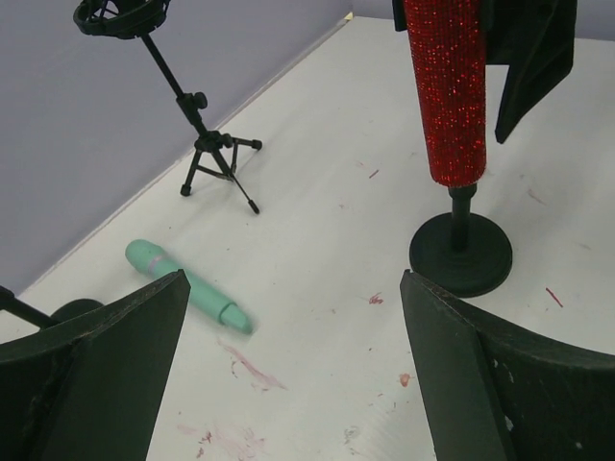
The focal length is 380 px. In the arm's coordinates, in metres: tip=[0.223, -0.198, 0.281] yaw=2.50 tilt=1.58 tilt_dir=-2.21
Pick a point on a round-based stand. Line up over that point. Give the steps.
Round-based stand: pixel (468, 273)
Going straight down, the gripper lands at: (384, 435)
Error right in the picture ≈ 0.110 m
Error up in the picture ≈ 0.148 m
Picture right, in the arm's axes = (cos(yaw), sin(yaw)) = (cos(2.50), sin(2.50)) = (-0.801, 0.598)
Picture up, in the arm's axes = (-sin(yaw), cos(yaw)) = (-0.598, -0.801)
Move = error right * picture right + error up * picture up = 0.110 * (-0.801, 0.598) + 0.148 * (-0.598, -0.801) = (-0.177, -0.053) m
New position = tip + move = (0.223, -0.198) + (-0.177, -0.053) = (0.046, -0.251) m
Length of the move = sqrt((-0.177)^2 + (-0.053)^2) = 0.185 m
Lined up before moving (within 0.02 m)? 0.185 >= 0.02, so no
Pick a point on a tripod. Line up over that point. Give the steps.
Tripod: pixel (209, 141)
Going straight down, the gripper lands at: (384, 435)
Error right in the picture ≈ -0.190 m
Error up in the picture ≈ 0.372 m
Picture right, in the arm's axes = (cos(yaw), sin(yaw)) = (cos(2.50), sin(2.50)) = (-0.801, 0.598)
Picture up, in the arm's axes = (-sin(yaw), cos(yaw)) = (-0.598, -0.801)
Move = error right * picture right + error up * picture up = -0.190 * (-0.801, 0.598) + 0.372 * (-0.598, -0.801) = (-0.070, -0.412) m
New position = tip + move = (0.223, -0.198) + (-0.070, -0.412) = (0.153, -0.610) m
Length of the move = sqrt((-0.070)^2 + (-0.412)^2) = 0.418 m
Lined up before moving (within 0.02 m)? 0.418 >= 0.02, so no
